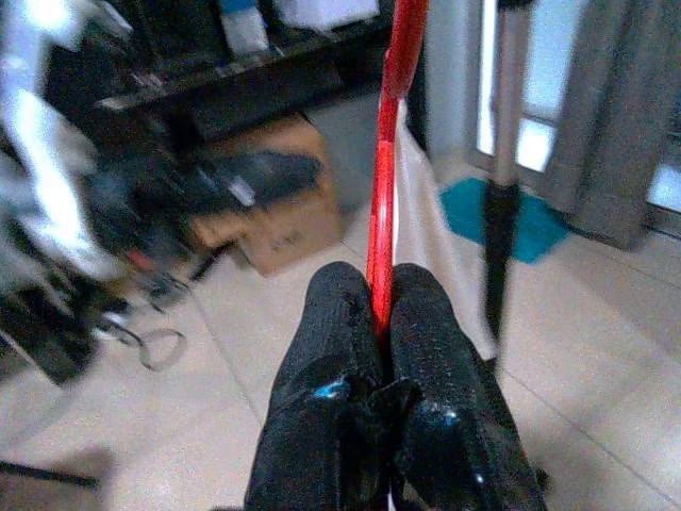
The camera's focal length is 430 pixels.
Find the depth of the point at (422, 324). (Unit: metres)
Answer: 0.070 metres
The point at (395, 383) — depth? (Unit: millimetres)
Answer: 62 millimetres
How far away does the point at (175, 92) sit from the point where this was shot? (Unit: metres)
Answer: 1.003 metres
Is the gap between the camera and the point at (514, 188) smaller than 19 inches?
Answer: Yes
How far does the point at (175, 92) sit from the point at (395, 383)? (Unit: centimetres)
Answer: 109.3 centimetres
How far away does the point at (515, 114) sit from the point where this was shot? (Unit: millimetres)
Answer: 306 millimetres
